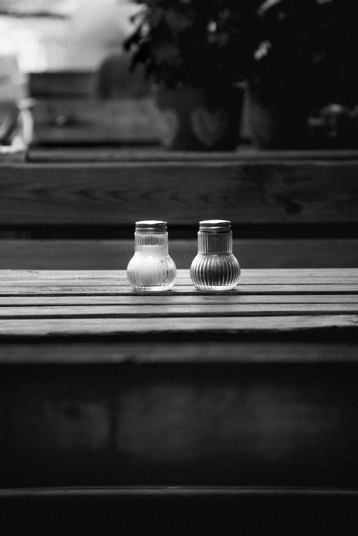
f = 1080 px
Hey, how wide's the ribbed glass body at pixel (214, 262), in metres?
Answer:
Somewhere near 0.052 metres.
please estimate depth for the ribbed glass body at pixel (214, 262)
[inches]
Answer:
It's roughly 47.9 inches from the lens.
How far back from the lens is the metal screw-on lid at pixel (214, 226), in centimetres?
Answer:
The camera is 120.3 centimetres from the metal screw-on lid at pixel (214, 226).
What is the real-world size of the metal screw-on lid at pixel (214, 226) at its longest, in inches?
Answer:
1.4 inches.
